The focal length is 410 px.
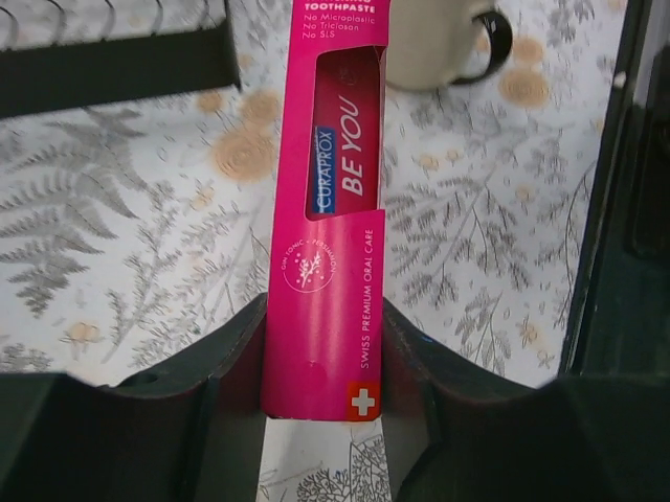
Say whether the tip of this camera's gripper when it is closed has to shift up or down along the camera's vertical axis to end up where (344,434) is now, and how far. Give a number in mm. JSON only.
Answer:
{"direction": "down", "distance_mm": 80}

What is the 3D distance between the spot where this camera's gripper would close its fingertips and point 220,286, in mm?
120

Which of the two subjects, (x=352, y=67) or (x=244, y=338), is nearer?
(x=244, y=338)

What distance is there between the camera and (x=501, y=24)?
23.9 cm

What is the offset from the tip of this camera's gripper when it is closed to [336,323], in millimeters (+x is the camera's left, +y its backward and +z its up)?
(-4, 34, -1)

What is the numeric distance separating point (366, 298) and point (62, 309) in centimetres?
21.2

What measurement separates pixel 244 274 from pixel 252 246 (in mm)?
19

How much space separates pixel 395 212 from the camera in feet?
0.89

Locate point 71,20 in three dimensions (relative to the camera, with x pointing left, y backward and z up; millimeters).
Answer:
(203, -322, 186)

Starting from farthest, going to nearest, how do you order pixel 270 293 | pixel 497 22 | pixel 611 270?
1. pixel 611 270
2. pixel 497 22
3. pixel 270 293

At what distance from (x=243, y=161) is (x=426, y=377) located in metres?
0.24

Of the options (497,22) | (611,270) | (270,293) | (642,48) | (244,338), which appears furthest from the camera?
(642,48)

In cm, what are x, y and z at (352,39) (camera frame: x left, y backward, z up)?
(-0.9, -14.1, 7.5)

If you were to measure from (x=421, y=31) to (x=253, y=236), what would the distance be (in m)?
0.17

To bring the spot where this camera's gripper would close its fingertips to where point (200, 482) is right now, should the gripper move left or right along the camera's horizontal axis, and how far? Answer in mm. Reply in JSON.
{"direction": "left", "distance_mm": 19}

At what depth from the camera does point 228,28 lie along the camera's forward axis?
9.87 inches

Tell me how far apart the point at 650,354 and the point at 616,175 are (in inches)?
4.94

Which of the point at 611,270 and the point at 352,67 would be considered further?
the point at 611,270

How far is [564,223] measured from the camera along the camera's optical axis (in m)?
0.27

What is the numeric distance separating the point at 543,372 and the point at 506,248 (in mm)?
79

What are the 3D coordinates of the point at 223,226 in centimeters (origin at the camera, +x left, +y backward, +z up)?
(6.7, -26.6, 1.8)

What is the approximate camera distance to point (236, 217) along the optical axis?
0.883 ft

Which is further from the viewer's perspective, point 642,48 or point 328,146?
point 642,48

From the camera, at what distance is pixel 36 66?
0.23m

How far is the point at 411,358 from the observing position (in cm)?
8.8

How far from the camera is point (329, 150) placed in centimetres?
13.3

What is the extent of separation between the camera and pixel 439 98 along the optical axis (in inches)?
12.18
